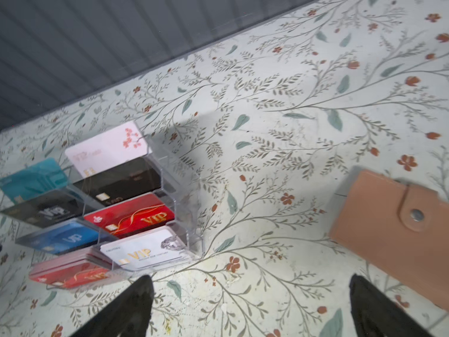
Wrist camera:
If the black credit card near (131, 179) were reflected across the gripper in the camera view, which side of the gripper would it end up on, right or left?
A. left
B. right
B
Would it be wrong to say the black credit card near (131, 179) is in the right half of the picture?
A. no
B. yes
B
